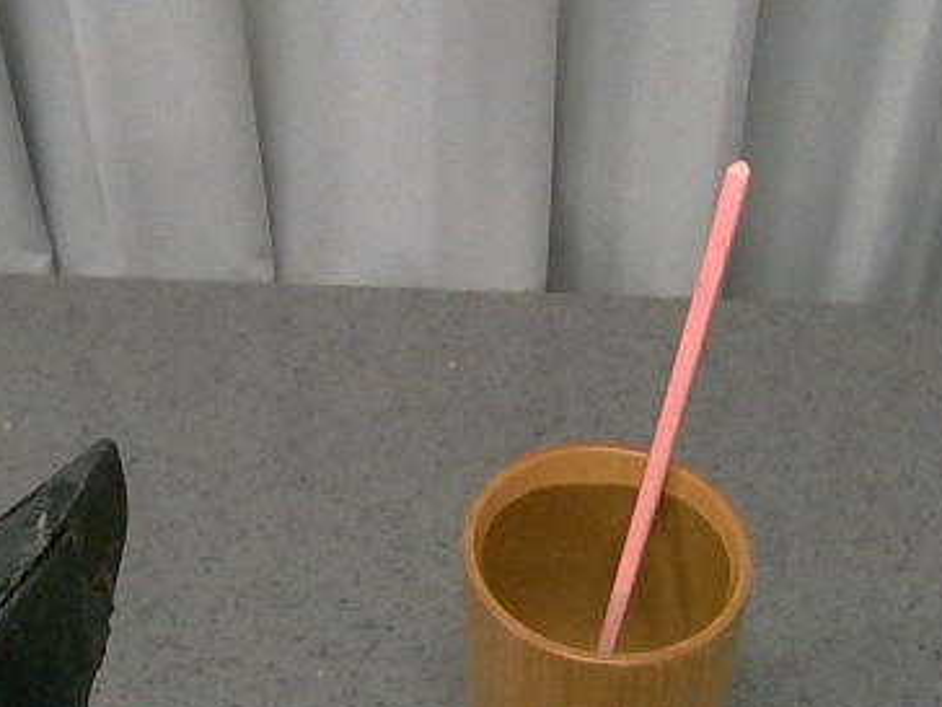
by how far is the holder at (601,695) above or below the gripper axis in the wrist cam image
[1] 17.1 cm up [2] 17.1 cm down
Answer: [2]
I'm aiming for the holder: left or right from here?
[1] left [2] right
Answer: [2]
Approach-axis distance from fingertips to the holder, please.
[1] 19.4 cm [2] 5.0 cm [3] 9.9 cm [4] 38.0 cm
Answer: [3]
